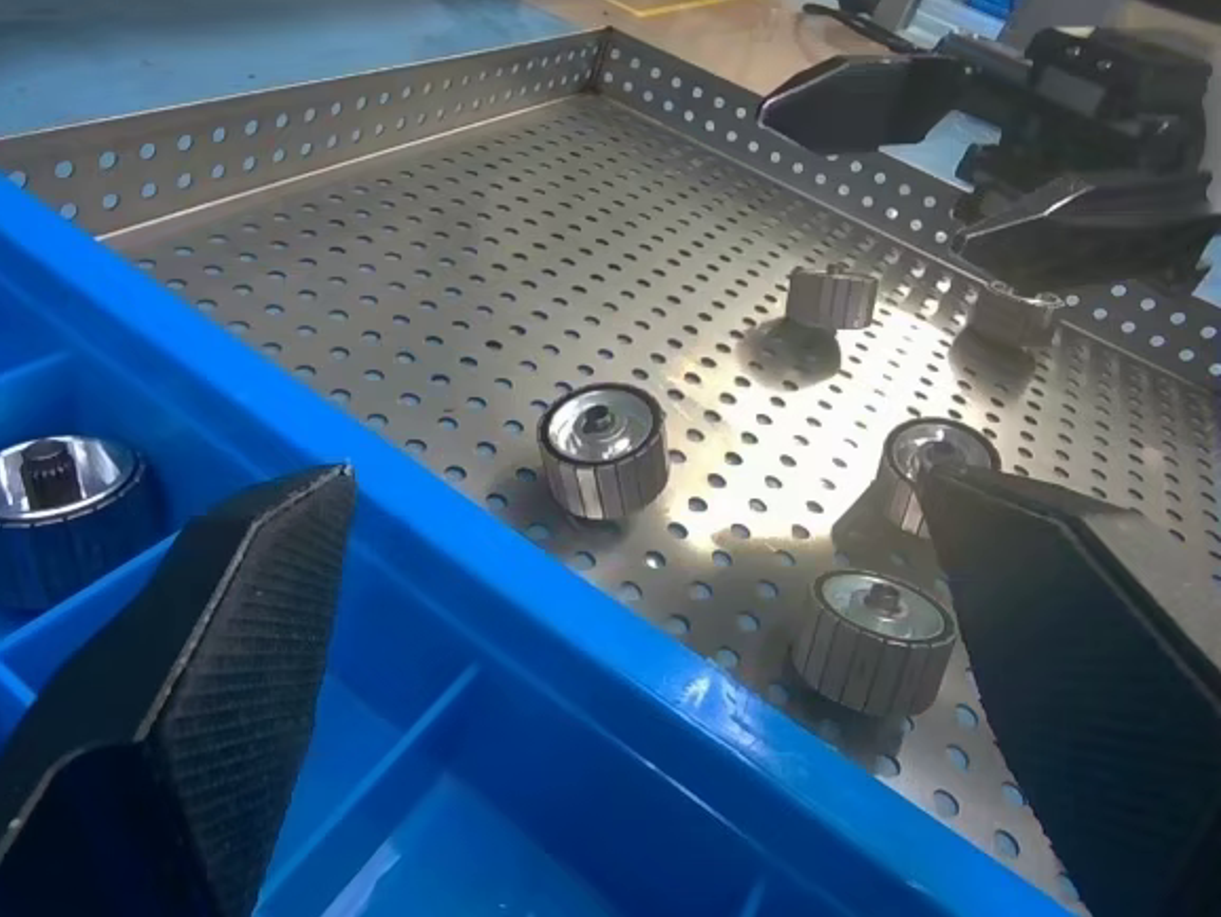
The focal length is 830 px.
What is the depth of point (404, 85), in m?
0.374
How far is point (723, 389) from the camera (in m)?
0.306
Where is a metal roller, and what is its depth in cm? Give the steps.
Pixel: (603, 444)
Edge pixels: (595, 387), (612, 517)
Span in pixels = sqrt((612 - 595)^2 + (517 - 387)^2) = 131 px
Real span ≈ 3.8 cm
Depth = focal length * real span / span in pixels = 830 * 3.8 / 131 = 24.1 cm
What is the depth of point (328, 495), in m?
0.094
